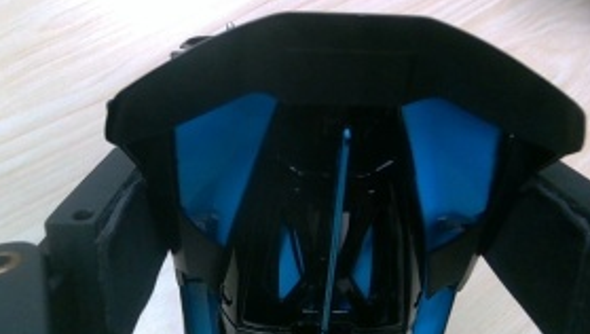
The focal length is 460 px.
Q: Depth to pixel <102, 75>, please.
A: 24.1 cm
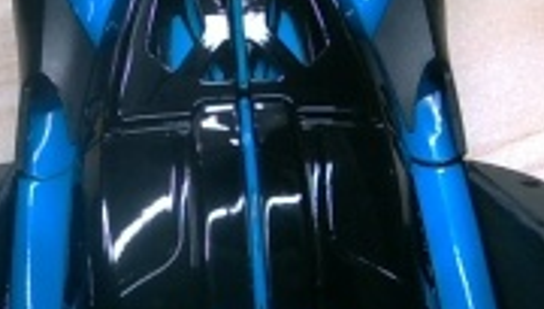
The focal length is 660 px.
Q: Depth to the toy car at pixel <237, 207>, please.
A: 8.1 cm
